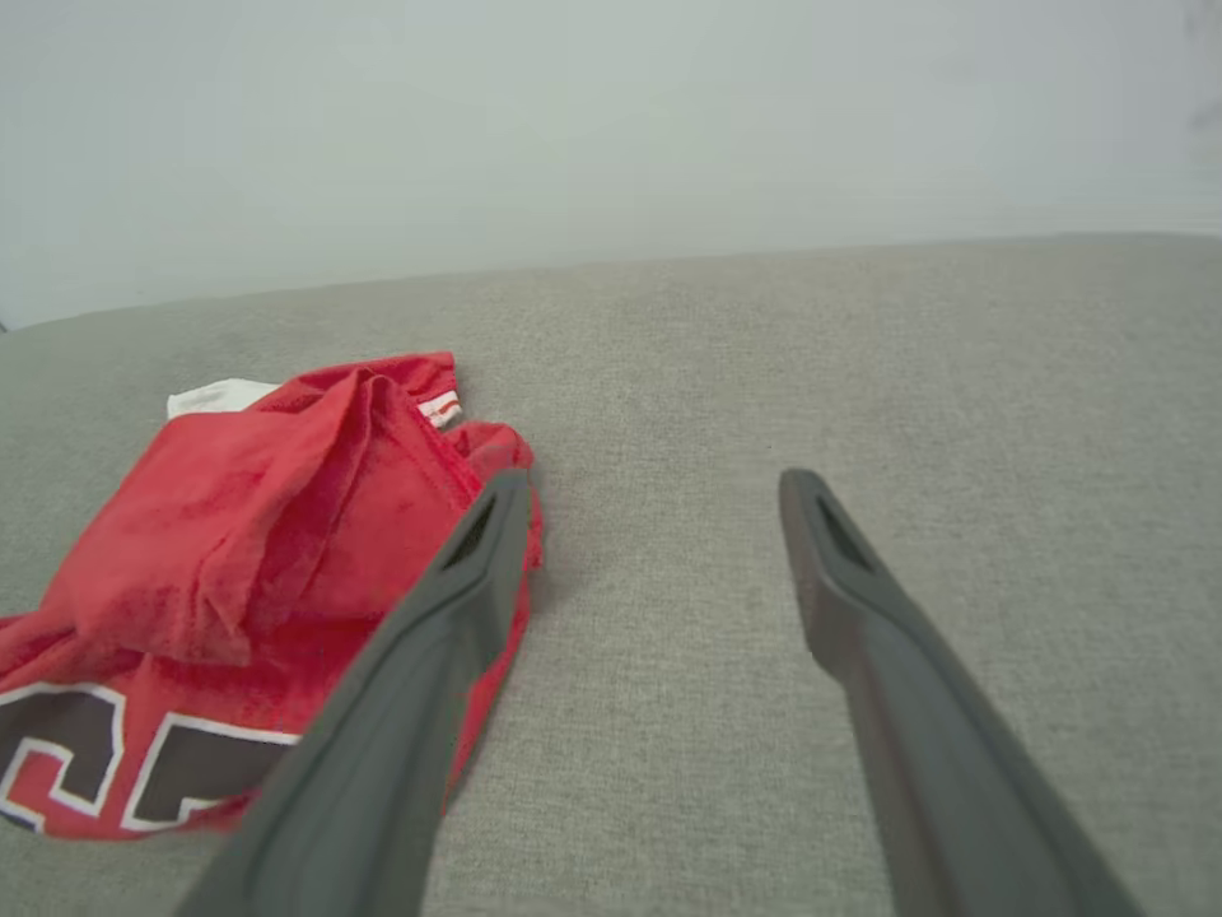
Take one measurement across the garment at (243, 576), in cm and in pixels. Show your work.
Real span ≈ 23.5 cm
Endpoints: (10, 820), (452, 360)
Span in the image = √((452 - 10)² + (820 - 360)²) = 638 px
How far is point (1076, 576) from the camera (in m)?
0.21
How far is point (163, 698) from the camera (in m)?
0.16
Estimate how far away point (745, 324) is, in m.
0.34
